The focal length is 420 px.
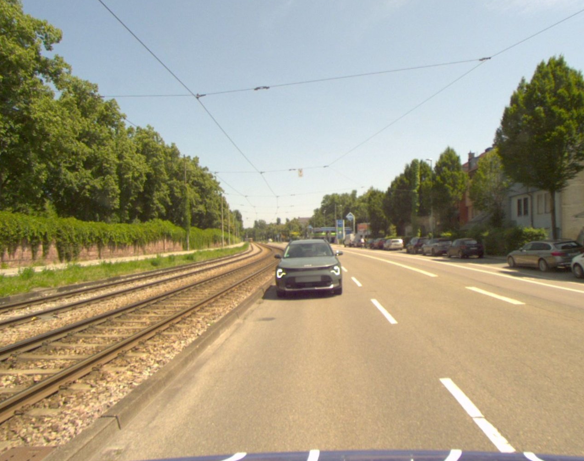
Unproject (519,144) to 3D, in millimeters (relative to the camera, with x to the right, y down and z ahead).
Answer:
(14318, -5347, 25542)

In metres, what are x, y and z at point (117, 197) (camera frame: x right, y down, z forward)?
(-14.51, -2.69, 36.21)

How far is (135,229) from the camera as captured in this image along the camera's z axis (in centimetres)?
3762

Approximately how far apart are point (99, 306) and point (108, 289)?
3.83 meters

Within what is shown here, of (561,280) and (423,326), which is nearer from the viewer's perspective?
(423,326)

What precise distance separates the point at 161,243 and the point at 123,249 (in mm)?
9486

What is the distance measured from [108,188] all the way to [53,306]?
26417 mm

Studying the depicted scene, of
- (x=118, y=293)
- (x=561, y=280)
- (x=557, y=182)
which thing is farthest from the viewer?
(x=557, y=182)

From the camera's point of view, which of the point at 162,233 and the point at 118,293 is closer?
the point at 118,293

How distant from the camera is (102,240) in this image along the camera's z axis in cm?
3182

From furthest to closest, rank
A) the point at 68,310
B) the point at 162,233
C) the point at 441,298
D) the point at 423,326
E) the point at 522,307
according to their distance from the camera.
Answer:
the point at 162,233 → the point at 441,298 → the point at 68,310 → the point at 522,307 → the point at 423,326

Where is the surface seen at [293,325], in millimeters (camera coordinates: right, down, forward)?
(64, 1857, 8099)

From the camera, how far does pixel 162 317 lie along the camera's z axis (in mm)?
9727

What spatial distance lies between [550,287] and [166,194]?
4581 centimetres

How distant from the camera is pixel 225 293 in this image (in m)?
12.2

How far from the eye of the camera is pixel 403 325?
25.1ft

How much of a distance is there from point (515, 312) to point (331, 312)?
387 cm

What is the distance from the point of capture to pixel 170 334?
25.2ft

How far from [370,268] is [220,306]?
11851 millimetres

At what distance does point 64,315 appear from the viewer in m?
9.80

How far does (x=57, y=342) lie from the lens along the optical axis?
7063 millimetres

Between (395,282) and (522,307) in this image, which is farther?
(395,282)

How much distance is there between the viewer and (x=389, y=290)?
1274 centimetres
